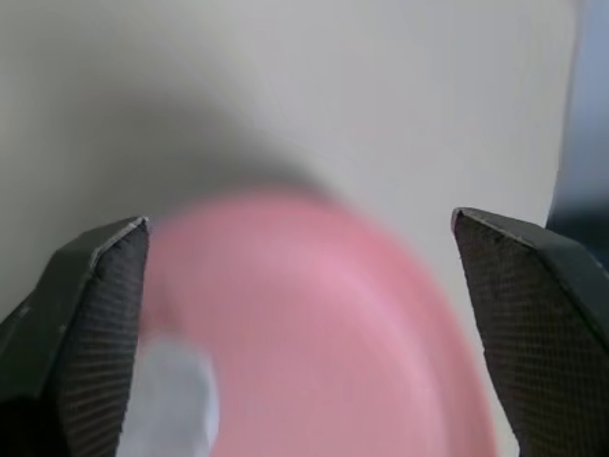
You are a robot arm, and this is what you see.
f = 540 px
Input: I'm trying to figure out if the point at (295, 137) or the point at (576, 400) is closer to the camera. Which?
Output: The closer one is the point at (576, 400).
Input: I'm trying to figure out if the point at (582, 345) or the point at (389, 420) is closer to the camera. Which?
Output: The closer one is the point at (582, 345).
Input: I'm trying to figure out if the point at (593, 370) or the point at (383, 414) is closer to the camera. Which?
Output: The closer one is the point at (593, 370).
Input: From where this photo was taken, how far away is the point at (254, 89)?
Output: Maybe 21.1 centimetres.
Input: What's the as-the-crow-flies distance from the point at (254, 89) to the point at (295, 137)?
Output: ~2.6 centimetres
